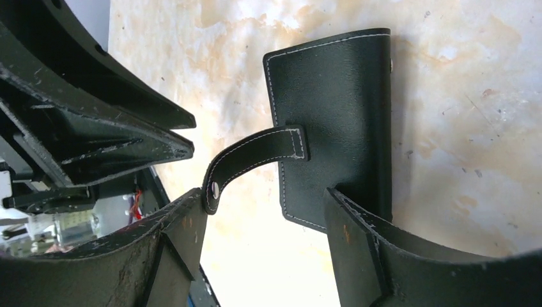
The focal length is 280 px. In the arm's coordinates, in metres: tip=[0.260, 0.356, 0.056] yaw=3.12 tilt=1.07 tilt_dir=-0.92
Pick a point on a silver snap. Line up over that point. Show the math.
Silver snap: pixel (216, 190)
Going straight down, the gripper lands at: (299, 186)
Offset right in the picture ≈ -0.010 m
Offset up in the picture ≈ 0.004 m
Picture right, in the arm's axes = (cos(yaw), sin(yaw)) = (cos(3.12), sin(3.12)) = (-1.000, 0.022)
Picture up, in the arm's axes = (-sin(yaw), cos(yaw)) = (-0.022, -1.000)
Move = offset right × picture right + offset up × picture up = -0.010 × (-1.000, 0.022) + 0.004 × (-0.022, -1.000) = (0.010, -0.004) m
Target = tip + move = (0.260, 0.356) + (0.010, -0.004) = (0.270, 0.352) m
Length of the move = √(0.010² + (-0.004)²) = 0.011 m
Lined up to begin with (within 0.02 m)? 0.011 < 0.02, so yes
